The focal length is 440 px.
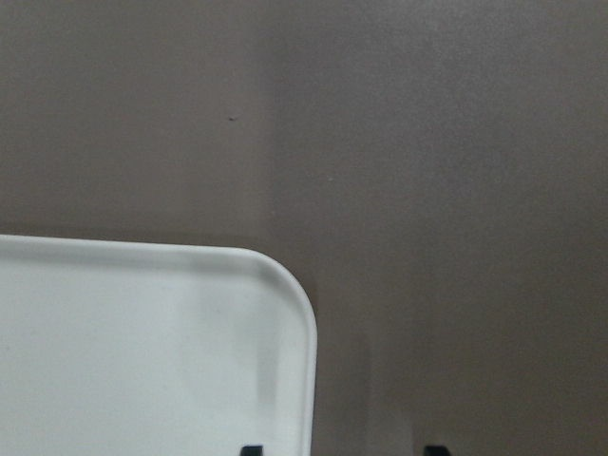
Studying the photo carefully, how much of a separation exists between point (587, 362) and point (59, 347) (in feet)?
0.724

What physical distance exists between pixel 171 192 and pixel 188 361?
7.5cm

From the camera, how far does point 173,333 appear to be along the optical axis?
192 mm

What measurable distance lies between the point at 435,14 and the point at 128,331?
18.9cm

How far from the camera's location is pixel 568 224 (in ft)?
0.539

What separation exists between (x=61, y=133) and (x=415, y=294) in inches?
7.16

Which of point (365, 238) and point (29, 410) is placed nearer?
point (365, 238)

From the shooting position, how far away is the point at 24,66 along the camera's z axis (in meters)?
0.221

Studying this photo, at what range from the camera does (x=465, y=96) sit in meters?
0.176

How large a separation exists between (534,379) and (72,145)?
0.224m

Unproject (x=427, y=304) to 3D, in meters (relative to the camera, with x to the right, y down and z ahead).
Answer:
(0.048, 0.031, 0.172)

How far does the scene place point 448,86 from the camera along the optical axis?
0.582 feet

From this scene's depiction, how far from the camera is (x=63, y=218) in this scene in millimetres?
209

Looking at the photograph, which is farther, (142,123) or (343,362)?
(142,123)

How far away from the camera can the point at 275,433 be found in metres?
0.179

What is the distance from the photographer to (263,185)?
0.624 feet

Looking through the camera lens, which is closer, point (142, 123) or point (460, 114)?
point (460, 114)

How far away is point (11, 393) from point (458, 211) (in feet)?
0.715

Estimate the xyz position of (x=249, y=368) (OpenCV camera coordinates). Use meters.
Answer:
(-0.023, 0.059, 0.184)

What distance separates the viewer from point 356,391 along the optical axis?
17.5 centimetres

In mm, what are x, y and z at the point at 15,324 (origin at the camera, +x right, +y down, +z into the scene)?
(-138, 47, 208)
